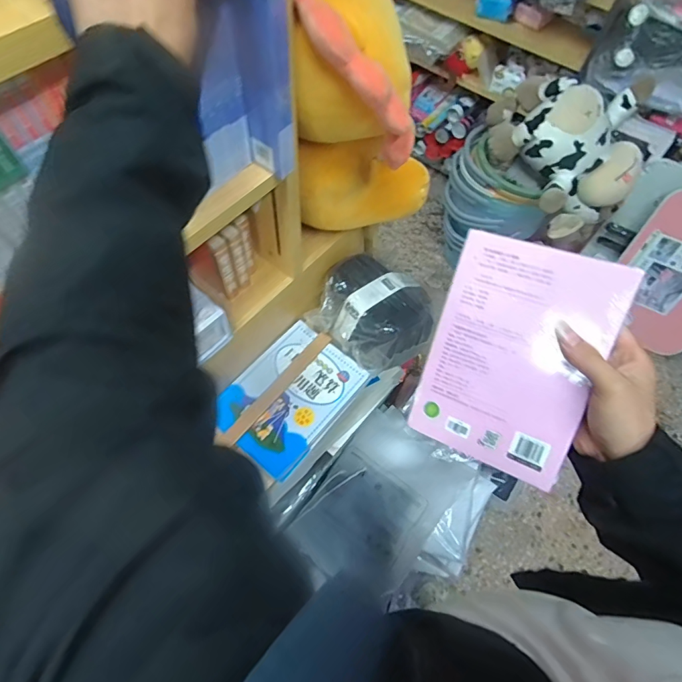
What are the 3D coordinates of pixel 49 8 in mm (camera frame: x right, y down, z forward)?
(-214, -243, 331)

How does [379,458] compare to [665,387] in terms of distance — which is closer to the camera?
[379,458]

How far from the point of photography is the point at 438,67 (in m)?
1.910

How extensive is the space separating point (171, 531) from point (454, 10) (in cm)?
216.6

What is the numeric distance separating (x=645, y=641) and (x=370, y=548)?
2.763 feet

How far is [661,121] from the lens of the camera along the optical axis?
150.4cm

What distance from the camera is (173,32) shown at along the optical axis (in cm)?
33.6

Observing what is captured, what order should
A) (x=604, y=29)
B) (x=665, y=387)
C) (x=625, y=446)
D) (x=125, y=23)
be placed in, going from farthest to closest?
(x=665, y=387) > (x=604, y=29) > (x=625, y=446) > (x=125, y=23)

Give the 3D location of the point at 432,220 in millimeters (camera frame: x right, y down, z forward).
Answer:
(428, -561, 2106)

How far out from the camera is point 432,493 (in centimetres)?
118.2

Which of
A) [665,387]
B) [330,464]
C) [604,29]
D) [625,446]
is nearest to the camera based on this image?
[625,446]

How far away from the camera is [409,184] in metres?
0.897

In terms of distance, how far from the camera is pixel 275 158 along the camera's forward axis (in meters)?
0.626

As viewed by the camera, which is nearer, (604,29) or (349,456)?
(349,456)

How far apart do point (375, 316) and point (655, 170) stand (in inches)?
48.73

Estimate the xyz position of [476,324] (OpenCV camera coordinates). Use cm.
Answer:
(13.0, -1.6, 43.4)

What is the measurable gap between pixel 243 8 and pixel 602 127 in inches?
52.74

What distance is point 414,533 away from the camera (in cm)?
108.5

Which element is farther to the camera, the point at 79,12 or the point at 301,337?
the point at 301,337

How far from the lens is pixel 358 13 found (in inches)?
20.70

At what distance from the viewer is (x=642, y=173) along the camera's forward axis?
149.2 centimetres

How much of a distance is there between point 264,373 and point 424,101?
167.3 cm

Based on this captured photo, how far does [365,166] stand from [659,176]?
1.242 meters
